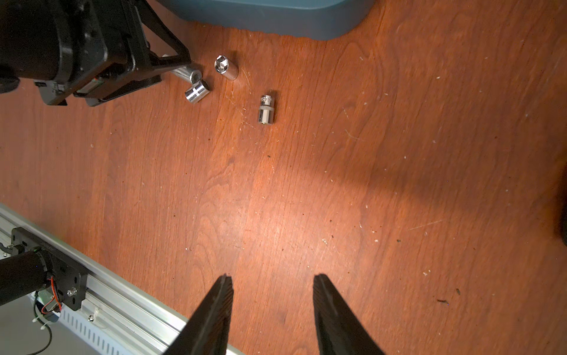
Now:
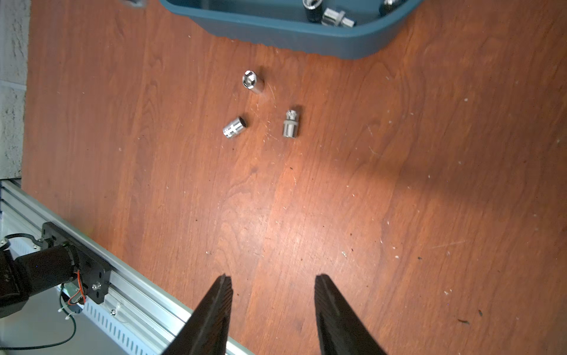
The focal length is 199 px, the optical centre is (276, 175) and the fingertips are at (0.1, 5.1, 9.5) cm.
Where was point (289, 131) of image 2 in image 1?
[264, 116]
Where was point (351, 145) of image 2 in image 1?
[328, 129]
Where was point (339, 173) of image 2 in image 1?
[316, 159]
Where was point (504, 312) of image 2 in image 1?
[481, 289]
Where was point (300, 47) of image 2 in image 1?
[272, 28]
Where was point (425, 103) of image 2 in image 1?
[399, 82]
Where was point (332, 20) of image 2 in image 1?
out of view
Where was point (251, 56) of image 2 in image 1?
[224, 41]
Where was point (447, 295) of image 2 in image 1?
[426, 276]
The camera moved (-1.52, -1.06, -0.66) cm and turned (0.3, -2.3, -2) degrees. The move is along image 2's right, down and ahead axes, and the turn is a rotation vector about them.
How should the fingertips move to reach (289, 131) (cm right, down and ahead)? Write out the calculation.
In image 1: (264, 116)
Lens distortion: small
Without the rotation = (264, 116) rotated by (-0.3, 2.3, 2) degrees = (274, 117)
Parallax in x = 274 − 289 = -15 px
Pixels from centre = 274 − 276 = -2 px
Depth = (focal length × move right − pixels from centre × move ahead) / parallax = (199 × (-1.52) − (-2) × (-0.66)) / (-15) = (-302.48 − 1.32) / (-15) = -303.8 / (-15) = 20.3 cm
Right of the camera ≈ 1.4 cm
Down from the camera ≈ -4.2 cm
Offset = (right, down, depth) − fingertips = (1.4, -4.2, 20.3) − (0.1, 5.1, 9.5) = (1.3, -9.3, 10.8) cm
If I closed now, would that point be between the fingertips? no
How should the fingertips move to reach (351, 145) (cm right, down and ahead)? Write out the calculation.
In image 1: (328, 129)
Lens distortion: small
Without the rotation = (328, 129) rotated by (-0.3, 2.3, 2) degrees = (338, 132)
Parallax in x = 338 − 351 = -13 px
Pixels from centre = 338 − 276 = 62 px
Depth = (focal length × move right − pixels from centre × move ahead) / parallax = (199 × (-1.52) − 62 × (-0.66)) / (-13) = (-302.48 − (-40.92)) / (-13) = -261.56 / (-13) = 20.1 cm
Right of the camera ≈ 7.6 cm
Down from the camera ≈ -2.8 cm
Offset = (right, down, depth) − fingertips = (7.6, -2.8, 20.1) − (0.1, 5.1, 9.5) = (7.5, -7.9, 10.6) cm
If I closed now, would that point be between the fingertips? no
